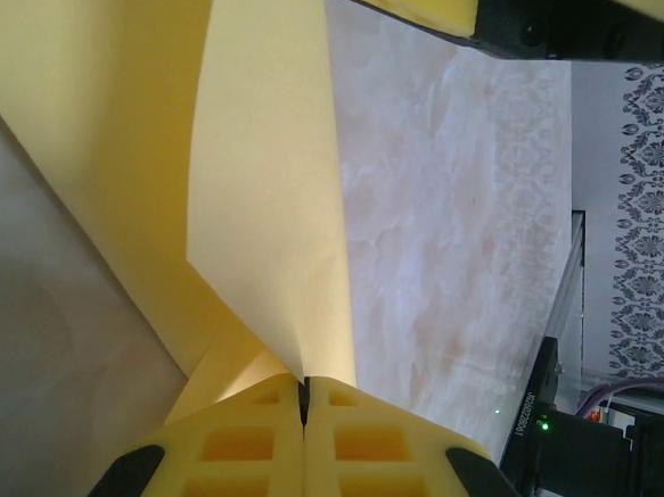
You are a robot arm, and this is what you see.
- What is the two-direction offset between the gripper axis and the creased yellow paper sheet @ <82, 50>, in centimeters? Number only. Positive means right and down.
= -3.5, -6.8
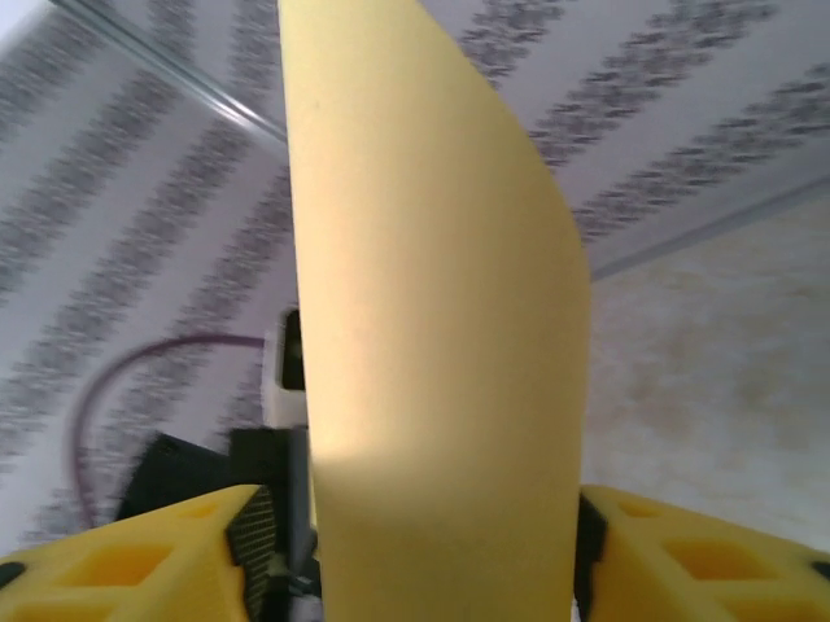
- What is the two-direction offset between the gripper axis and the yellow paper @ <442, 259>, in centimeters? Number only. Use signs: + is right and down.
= 0.3, -4.9
